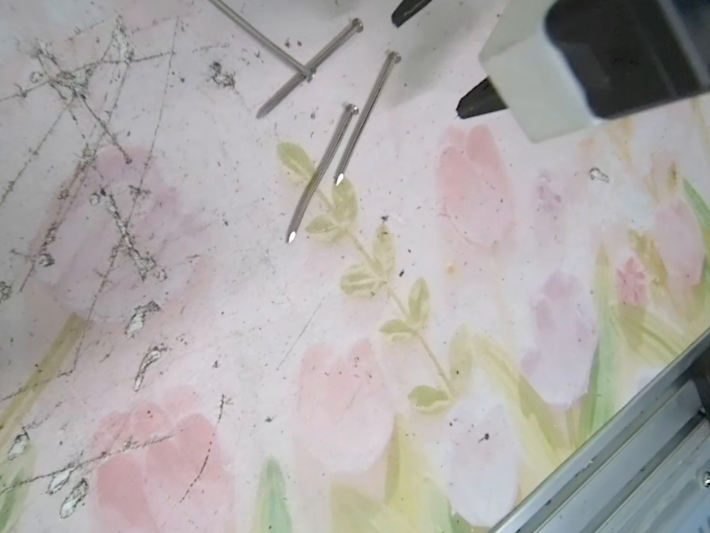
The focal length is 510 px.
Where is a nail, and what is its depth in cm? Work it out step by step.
Pixel: (393, 57)
Edges: (336, 184), (395, 52)
Apparent size = sqrt((395 - 336)^2 + (184 - 52)^2) = 145 px
True size ≈ 7.5 cm
Distance = focal length * true size / apparent size = 510 * 7.5 / 145 = 26.4 cm
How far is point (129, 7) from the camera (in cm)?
22.2
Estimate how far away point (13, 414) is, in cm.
20.1
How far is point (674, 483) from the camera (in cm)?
34.3
